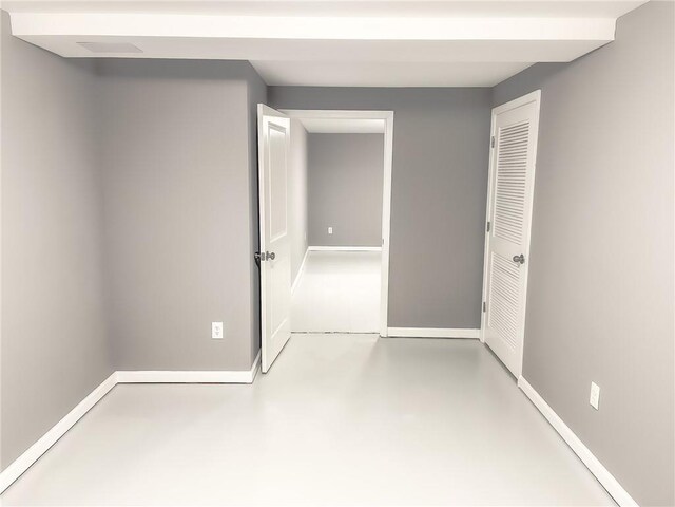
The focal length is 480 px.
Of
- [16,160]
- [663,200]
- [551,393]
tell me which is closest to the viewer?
[663,200]

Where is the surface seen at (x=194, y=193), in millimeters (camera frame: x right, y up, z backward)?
(-908, 379, -3066)

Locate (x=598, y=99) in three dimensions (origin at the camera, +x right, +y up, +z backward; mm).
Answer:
(1248, 733, -2307)

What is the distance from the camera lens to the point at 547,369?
285 centimetres

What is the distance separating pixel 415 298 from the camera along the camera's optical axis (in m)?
4.18

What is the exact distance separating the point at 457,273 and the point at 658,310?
2.27 metres

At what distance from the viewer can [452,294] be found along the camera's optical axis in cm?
415

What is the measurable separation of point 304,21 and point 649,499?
2450 millimetres

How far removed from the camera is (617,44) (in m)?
2.15

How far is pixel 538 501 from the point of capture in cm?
211

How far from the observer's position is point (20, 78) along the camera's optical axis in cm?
220

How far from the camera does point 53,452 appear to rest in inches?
96.5

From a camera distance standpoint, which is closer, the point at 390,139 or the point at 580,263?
the point at 580,263

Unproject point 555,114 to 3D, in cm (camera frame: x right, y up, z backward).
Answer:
(125, 80, -277)

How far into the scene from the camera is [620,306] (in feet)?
6.95

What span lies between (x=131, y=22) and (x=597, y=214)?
7.60 ft

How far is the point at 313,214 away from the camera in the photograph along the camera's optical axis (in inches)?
335

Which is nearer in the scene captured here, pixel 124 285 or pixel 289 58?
pixel 289 58

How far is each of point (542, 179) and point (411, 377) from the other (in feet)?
5.20

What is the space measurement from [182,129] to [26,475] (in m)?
2.02

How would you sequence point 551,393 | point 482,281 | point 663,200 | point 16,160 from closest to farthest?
point 663,200, point 16,160, point 551,393, point 482,281

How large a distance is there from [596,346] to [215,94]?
254cm

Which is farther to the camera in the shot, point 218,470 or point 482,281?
point 482,281
